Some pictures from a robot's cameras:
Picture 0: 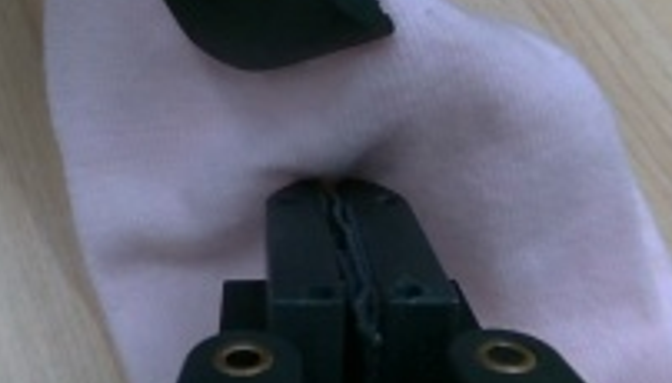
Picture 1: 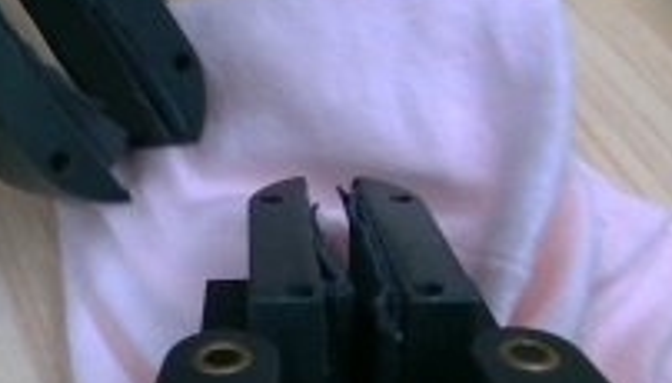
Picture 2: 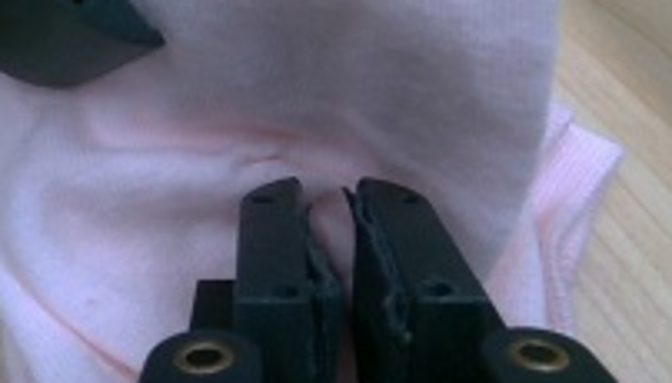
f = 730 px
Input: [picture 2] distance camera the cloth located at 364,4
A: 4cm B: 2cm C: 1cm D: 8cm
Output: D
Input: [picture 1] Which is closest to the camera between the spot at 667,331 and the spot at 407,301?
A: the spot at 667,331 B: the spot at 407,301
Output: B
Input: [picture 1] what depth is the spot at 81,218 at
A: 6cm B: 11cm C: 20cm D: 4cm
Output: B
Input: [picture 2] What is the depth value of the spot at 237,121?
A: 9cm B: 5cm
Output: A
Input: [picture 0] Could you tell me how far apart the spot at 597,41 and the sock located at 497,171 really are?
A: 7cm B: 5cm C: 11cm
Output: A
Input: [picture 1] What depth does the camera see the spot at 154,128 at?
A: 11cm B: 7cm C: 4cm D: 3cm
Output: A
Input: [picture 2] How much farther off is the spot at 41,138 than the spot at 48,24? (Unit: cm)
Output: 2cm
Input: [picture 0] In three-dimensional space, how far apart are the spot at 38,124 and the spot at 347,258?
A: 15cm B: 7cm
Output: B
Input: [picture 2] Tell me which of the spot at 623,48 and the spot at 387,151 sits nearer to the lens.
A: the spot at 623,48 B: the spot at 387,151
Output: B
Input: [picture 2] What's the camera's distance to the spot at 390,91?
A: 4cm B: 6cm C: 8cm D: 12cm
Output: C
